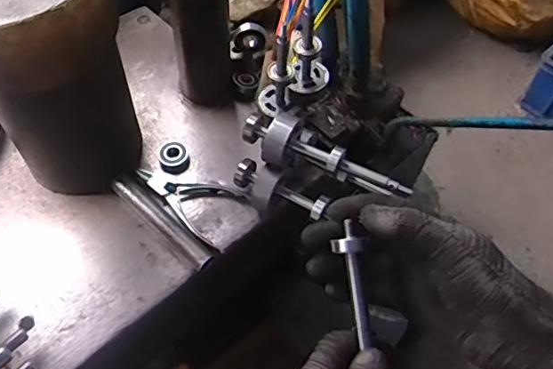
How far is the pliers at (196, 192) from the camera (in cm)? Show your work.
Edges: (137, 171), (248, 203)
Real span parallel to the image plane ≈ 12.2 cm
Span in the image = √((248 − 137)² + (203 − 171)²) = 116 px
Focal length ≈ 500 px
Distance = focal length × real span ÷ span in the image = 500 × 12.2 ÷ 116 = 52.6 cm
